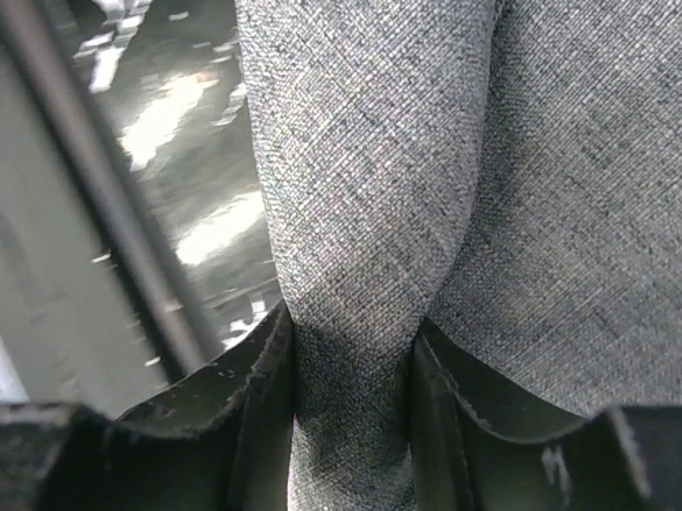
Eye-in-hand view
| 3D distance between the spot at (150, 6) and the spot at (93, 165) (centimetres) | 7.2 |
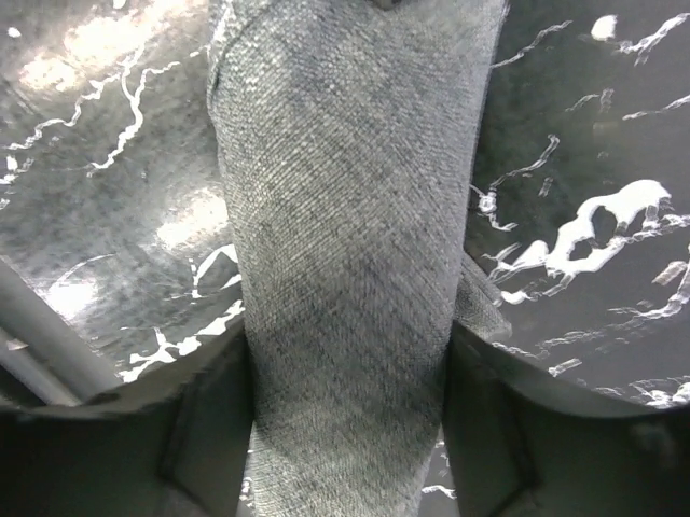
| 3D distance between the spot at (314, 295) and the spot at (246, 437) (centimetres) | 5.2 |
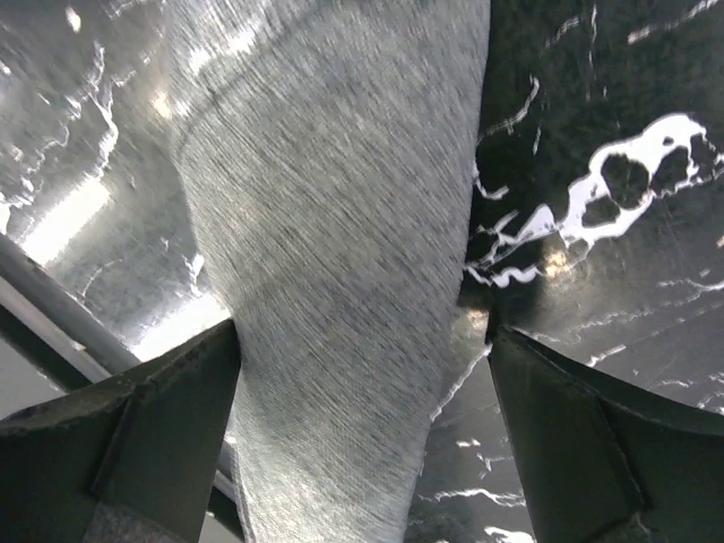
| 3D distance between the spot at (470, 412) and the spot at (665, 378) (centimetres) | 6.8 |
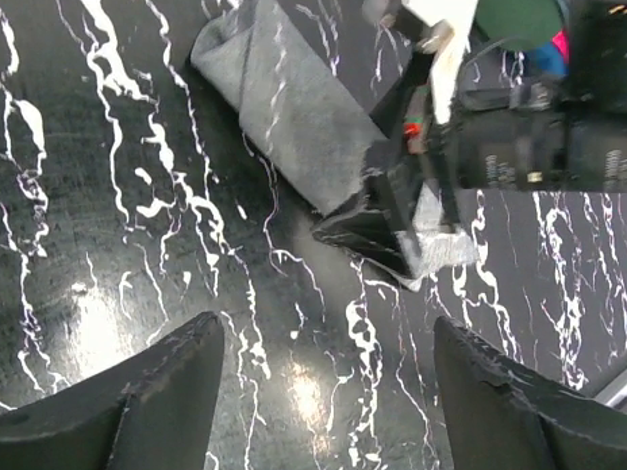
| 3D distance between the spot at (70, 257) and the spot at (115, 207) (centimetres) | 3.9 |
